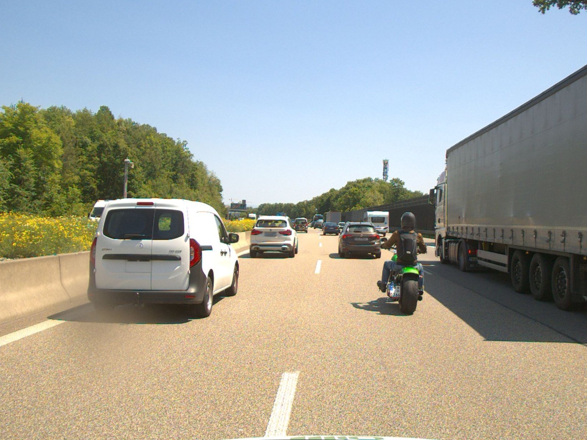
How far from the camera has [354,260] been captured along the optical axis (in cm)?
2339

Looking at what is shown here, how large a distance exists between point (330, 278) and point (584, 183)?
7790mm

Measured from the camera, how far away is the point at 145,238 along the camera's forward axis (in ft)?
26.5

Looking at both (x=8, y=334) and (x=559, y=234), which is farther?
(x=559, y=234)

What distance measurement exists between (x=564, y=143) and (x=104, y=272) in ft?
27.0

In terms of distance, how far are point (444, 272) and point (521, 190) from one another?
5790 millimetres

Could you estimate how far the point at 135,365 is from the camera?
20.3ft

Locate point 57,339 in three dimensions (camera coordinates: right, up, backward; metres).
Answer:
(-3.00, -1.45, -7.58)

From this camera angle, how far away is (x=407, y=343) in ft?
24.7

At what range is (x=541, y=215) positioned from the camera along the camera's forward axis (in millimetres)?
11738

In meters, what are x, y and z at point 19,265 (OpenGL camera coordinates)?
(-4.27, -0.68, -9.33)

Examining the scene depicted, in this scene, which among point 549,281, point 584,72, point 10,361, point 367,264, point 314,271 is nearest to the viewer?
point 10,361

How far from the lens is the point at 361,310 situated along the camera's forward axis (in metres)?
10.2

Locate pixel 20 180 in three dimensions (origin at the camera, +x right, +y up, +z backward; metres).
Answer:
(-30.53, 4.21, -66.92)

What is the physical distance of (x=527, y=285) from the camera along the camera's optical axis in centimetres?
1273

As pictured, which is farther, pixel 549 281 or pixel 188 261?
pixel 549 281

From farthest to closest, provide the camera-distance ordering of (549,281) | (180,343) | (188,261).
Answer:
(549,281) → (188,261) → (180,343)

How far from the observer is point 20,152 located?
2606 inches

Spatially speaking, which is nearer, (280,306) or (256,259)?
(280,306)

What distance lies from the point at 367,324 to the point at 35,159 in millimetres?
70590

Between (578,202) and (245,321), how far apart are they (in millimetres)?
5923

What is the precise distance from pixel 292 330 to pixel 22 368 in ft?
11.6

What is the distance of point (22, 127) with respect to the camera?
71.1 m
